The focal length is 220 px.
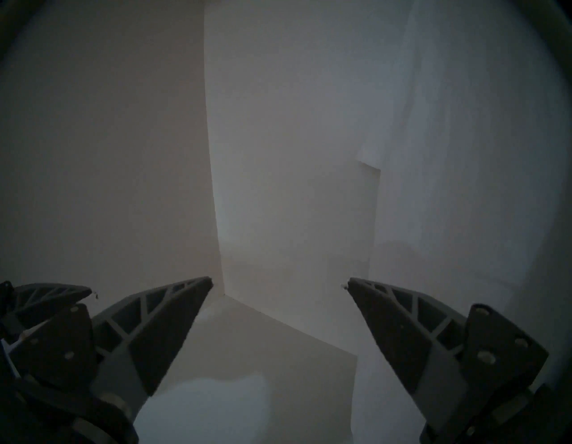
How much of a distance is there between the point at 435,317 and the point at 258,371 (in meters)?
0.555

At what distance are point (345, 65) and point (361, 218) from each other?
27.3cm

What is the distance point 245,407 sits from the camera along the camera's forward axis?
412 mm

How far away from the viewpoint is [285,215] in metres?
0.506

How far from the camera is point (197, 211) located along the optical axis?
1.944 feet

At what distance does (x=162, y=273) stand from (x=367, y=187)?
0.530m

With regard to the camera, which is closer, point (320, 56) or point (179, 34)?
point (320, 56)

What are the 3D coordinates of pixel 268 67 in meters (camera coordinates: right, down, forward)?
(-0.028, -0.313, 0.414)

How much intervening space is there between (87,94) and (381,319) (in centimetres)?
53.4

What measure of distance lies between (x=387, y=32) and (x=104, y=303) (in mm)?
757

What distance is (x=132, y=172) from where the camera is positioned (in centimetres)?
43.1

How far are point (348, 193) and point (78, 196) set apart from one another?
1.690 ft

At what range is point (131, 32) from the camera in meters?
0.336

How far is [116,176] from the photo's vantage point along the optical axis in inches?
15.89

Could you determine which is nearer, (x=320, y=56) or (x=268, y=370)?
(x=320, y=56)

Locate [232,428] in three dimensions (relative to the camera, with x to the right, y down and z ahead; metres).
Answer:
(-0.100, 0.419, 0.367)

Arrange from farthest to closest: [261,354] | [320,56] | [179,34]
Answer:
[261,354]
[179,34]
[320,56]

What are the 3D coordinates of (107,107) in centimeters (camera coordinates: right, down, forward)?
(-33.6, -21.7, 35.6)

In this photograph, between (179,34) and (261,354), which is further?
(261,354)

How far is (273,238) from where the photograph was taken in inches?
21.63

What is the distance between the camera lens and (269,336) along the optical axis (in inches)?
23.51

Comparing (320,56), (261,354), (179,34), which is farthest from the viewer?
(261,354)

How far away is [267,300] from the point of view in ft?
2.106
